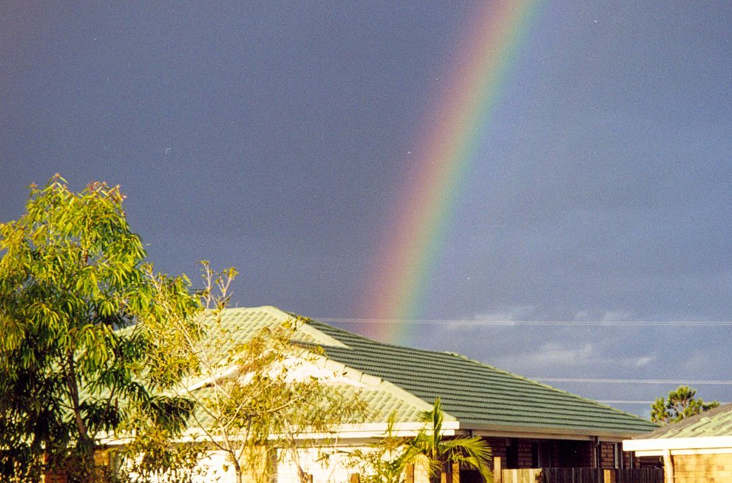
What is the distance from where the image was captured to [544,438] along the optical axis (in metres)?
28.5

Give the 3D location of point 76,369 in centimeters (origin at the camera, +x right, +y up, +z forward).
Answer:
(-537, -237, 2224)

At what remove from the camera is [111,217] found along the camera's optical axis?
2161 centimetres

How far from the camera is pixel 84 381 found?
74.1 feet

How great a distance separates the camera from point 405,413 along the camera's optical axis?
2529cm

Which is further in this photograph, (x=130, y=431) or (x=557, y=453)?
(x=557, y=453)

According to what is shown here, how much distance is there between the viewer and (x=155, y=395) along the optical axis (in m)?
22.8

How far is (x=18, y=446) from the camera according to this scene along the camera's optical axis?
71.4 ft

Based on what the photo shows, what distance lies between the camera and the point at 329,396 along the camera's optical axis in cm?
2353

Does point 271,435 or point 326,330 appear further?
point 326,330

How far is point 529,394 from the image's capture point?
31890mm

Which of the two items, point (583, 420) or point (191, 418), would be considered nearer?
point (191, 418)

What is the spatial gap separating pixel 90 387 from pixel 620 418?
53.2 ft

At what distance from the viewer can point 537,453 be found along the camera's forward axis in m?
29.3

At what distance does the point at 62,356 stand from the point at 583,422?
14.1 meters

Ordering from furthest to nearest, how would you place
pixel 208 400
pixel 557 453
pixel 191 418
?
pixel 557 453
pixel 191 418
pixel 208 400

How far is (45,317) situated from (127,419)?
2.31 metres

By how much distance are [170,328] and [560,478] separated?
824cm

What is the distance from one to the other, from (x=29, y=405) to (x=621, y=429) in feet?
51.8

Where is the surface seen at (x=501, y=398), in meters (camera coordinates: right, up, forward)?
(3.35, -3.89, 29.49)

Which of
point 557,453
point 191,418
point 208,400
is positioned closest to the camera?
point 208,400

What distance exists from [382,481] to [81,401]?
10.4 meters

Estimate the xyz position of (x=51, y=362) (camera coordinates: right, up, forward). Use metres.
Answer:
(-5.90, -2.27, 22.51)
